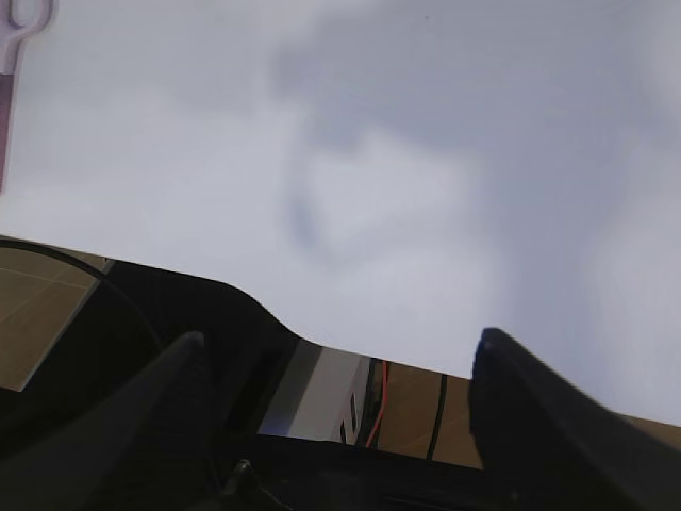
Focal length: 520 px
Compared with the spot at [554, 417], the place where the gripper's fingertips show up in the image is higher.
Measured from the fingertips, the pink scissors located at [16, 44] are 24.7 centimetres away.
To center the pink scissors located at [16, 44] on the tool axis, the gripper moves 15.7 centimetres to the left and 5.2 centimetres up.
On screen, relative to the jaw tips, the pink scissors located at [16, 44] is higher.
